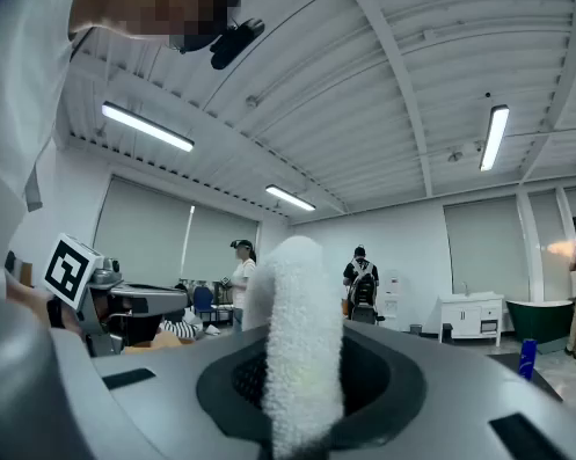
Of the two, the point at (198, 218) and the point at (410, 253), the farther is the point at (198, 218).
The distance between the lens and the point at (211, 290) is 13.1 feet.
Of the point at (440, 158) and the point at (383, 207), the more distant from the viewpoint is the point at (383, 207).
When the point at (282, 90) and the point at (363, 197) are compared by camera distance, the farther is the point at (363, 197).
